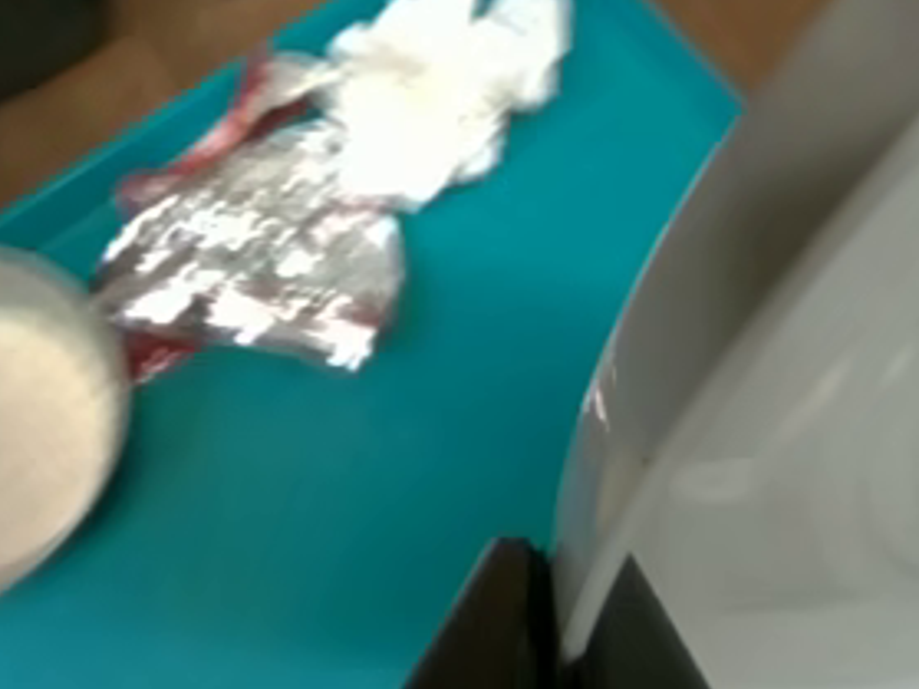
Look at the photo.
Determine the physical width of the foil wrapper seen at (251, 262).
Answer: About 0.102 m.
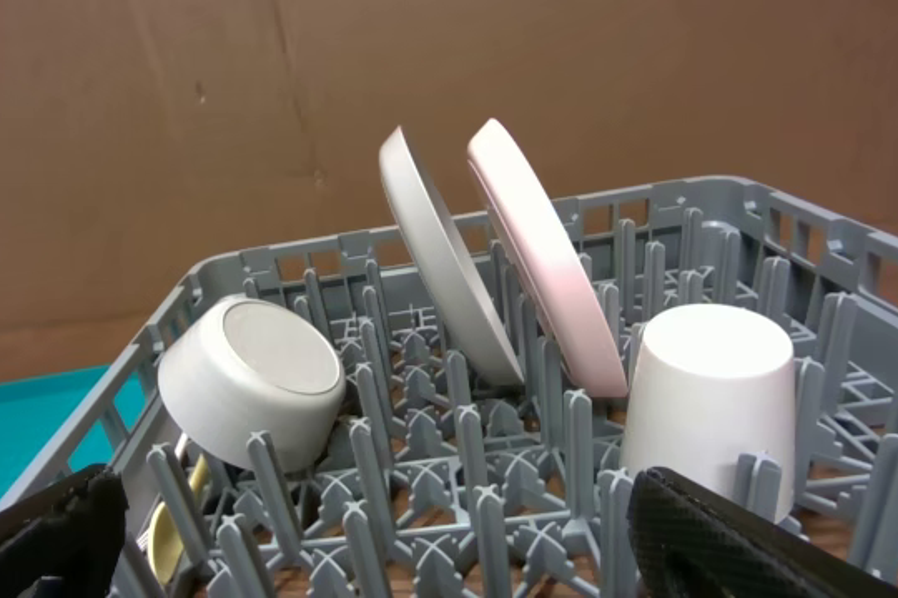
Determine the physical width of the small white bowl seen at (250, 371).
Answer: About 0.107 m.
